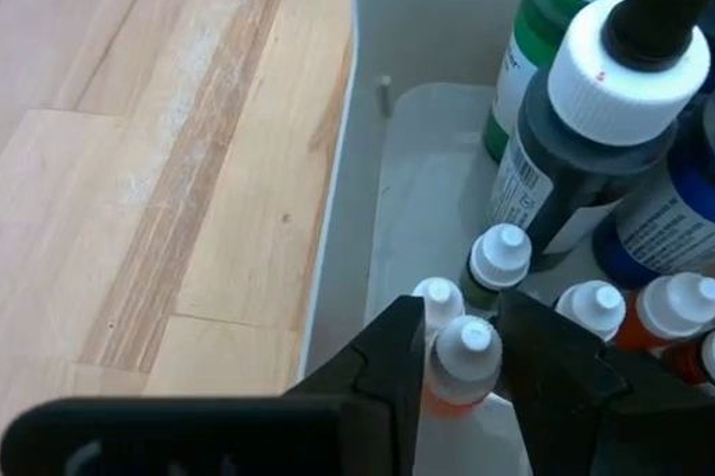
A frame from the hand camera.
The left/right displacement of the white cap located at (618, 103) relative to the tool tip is 3 cm to the right.
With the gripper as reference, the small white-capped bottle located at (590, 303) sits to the right.
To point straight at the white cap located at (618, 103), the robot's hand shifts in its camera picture up.
